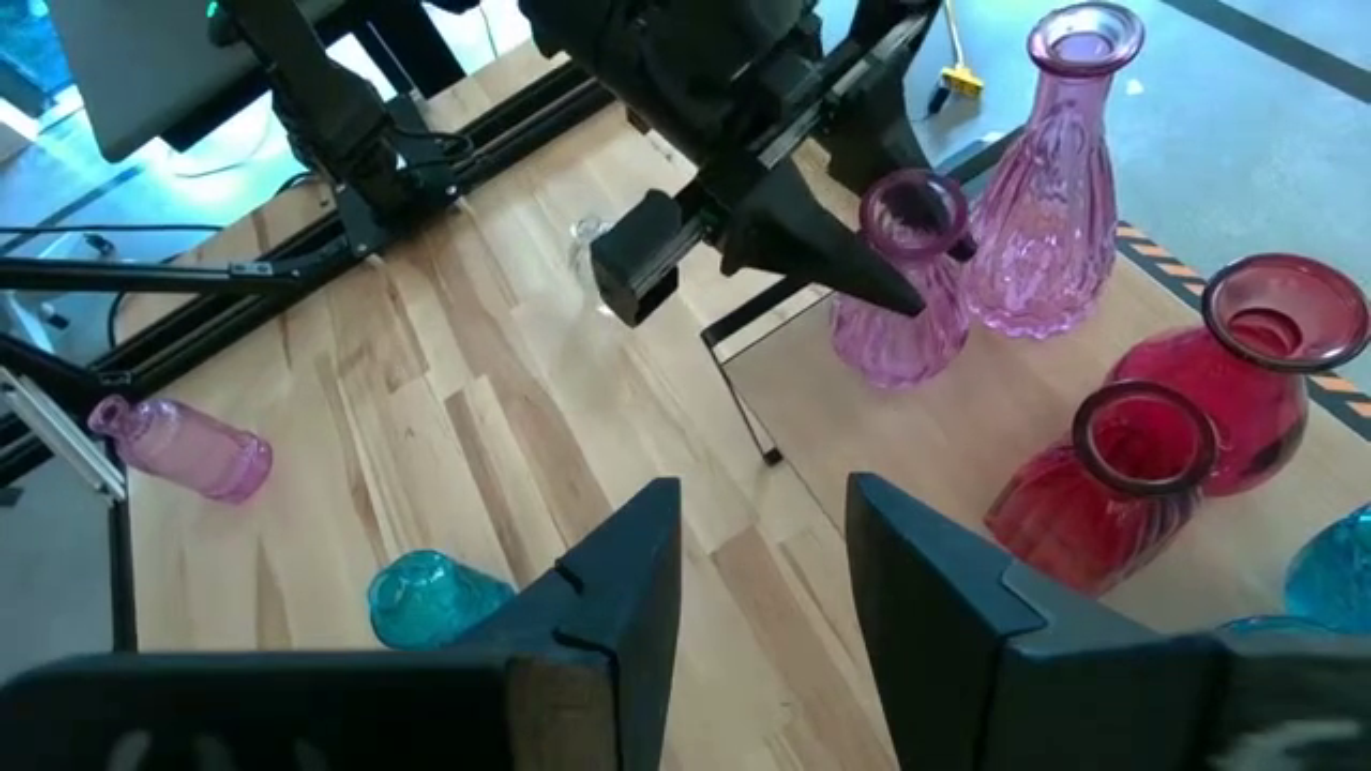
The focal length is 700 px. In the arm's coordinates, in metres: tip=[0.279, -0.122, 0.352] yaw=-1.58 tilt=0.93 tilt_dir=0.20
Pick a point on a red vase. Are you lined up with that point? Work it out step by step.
Red vase: at (1288, 320)
Where the gripper would land if lowered straight down: (886, 717)
Offset right in the image ≈ 0.149 m
Offset up in the image ≈ 0.089 m
Image right, in the arm's axes = (cos(yaw), sin(yaw)) = (cos(-1.58), sin(-1.58)) = (-0.009, -1.000)
Image up, in the arm's axes = (-sin(yaw), cos(yaw)) = (1.000, -0.009)
Move = offset right · image right + offset up · image up = 0.149 · (-0.009, -1.000) + 0.089 · (1.000, -0.009) = (0.088, -0.150) m
Target = tip + move = (0.279, -0.122) + (0.088, -0.150) = (0.367, -0.272) m
Length of the move = √(0.088² + (-0.150)²) = 0.174 m
Lined up (within 0.02 m)? 0.174 ≥ 0.02, so no
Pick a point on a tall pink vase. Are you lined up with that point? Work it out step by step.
Tall pink vase: at (1044, 217)
Where the gripper would land if lowered straight down: (886, 717)
Offset right in the image ≈ 0.097 m
Offset up in the image ≈ 0.165 m
Image right, in the arm's axes = (cos(yaw), sin(yaw)) = (cos(-1.58), sin(-1.58)) = (-0.009, -1.000)
Image up, in the arm's axes = (-sin(yaw), cos(yaw)) = (1.000, -0.009)
Move = offset right · image right + offset up · image up = 0.097 · (-0.009, -1.000) + 0.165 · (1.000, -0.009) = (0.164, -0.098) m
Target = tip + move = (0.279, -0.122) + (0.164, -0.098) = (0.443, -0.220) m
Length of the move = √(0.164² + (-0.098)²) = 0.191 m
Lined up (within 0.02 m)? 0.191 ≥ 0.02, so no
